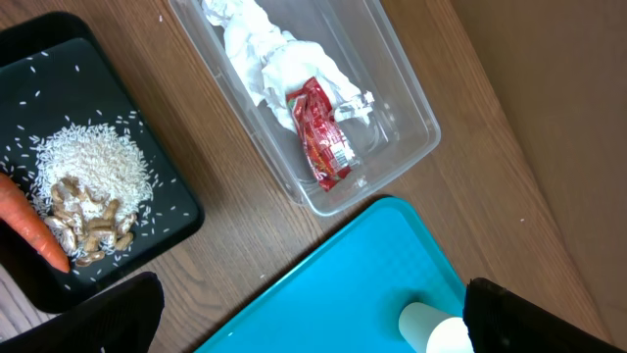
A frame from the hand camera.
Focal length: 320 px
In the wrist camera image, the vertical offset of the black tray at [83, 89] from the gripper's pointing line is 0.4cm up.
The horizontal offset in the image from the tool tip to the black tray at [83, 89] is 26.3cm left.
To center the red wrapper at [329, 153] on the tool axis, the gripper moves 1.8cm right and 7.6cm down.
